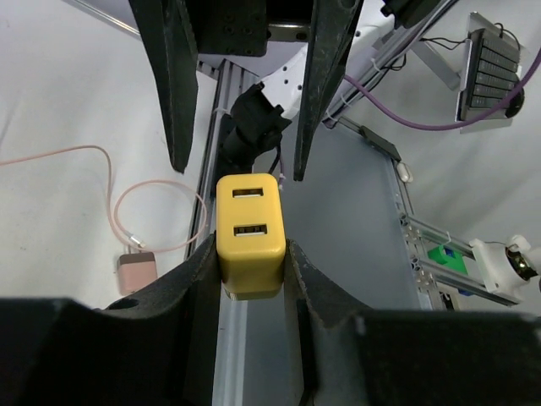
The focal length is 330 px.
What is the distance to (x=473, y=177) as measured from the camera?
1.158m

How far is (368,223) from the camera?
0.743 metres

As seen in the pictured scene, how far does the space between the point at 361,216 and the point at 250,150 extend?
0.326 m

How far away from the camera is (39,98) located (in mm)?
463

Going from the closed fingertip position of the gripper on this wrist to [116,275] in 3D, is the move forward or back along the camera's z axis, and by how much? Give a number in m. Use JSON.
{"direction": "forward", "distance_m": 0.251}

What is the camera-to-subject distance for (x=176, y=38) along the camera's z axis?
0.141m

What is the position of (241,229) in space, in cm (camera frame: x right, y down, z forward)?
(-1.1, 0.9, 12.6)

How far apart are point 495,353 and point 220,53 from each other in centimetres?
19.6

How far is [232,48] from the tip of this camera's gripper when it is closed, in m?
0.114

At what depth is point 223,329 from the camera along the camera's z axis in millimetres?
437

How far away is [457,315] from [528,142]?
127.9cm

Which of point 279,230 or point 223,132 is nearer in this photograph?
point 279,230

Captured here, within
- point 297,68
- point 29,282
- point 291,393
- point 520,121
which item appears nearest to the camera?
point 291,393

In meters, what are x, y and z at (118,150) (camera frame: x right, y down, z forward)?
(-0.224, -0.081, 0.491)

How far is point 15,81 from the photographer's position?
0.457 m

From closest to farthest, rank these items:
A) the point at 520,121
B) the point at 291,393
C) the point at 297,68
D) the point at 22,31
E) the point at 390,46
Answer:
the point at 291,393, the point at 297,68, the point at 22,31, the point at 390,46, the point at 520,121

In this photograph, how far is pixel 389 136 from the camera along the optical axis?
44.28 inches

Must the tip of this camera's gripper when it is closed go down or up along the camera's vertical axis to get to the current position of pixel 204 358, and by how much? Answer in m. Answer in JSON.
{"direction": "down", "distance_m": 0.024}

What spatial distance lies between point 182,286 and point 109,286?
35.2cm

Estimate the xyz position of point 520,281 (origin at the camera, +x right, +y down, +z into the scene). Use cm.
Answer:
(60.2, 18.2, 78.4)

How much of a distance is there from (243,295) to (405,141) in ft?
3.751

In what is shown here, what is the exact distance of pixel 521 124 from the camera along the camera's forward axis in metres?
1.003

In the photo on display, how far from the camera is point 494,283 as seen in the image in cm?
78.8

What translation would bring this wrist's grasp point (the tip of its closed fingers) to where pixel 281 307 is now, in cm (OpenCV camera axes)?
(2.4, 13.8, 35.5)

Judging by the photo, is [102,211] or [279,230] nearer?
[279,230]

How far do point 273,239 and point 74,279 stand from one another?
34.5cm

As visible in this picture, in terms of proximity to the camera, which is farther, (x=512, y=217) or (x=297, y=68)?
(x=512, y=217)
